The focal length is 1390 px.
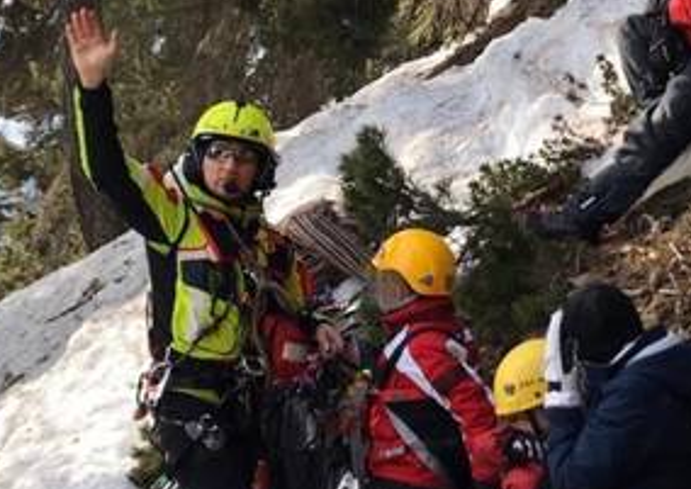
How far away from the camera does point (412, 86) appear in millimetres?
12269

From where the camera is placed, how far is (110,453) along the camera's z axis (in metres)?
9.67

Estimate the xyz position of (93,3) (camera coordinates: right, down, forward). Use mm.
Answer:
(-2458, -2365, 13962)

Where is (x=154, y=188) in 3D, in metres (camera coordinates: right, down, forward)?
(-0.83, -0.24, 6.20)

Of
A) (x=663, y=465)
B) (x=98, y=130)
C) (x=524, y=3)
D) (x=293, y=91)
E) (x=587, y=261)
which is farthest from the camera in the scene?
(x=293, y=91)

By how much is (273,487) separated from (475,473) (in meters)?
1.31

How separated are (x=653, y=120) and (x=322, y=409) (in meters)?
2.57

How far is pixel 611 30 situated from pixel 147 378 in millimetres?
5399

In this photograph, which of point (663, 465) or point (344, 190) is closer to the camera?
point (663, 465)

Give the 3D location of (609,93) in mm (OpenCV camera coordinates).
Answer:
(1836, -1052, 9549)

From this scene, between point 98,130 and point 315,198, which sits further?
point 315,198

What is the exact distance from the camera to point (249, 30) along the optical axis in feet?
53.4

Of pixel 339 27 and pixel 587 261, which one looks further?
pixel 339 27

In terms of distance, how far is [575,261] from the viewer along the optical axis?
7.59 m

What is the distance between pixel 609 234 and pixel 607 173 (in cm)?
34

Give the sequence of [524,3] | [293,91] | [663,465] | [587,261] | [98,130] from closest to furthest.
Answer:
[663,465] → [98,130] → [587,261] → [524,3] → [293,91]

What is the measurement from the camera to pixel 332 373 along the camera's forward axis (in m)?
6.83

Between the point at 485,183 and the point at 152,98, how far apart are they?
11763mm

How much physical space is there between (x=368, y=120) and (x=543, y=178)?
3.36 meters

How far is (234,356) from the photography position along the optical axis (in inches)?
255

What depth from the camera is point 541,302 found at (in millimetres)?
7058

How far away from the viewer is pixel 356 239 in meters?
9.18

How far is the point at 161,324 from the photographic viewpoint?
6515 mm
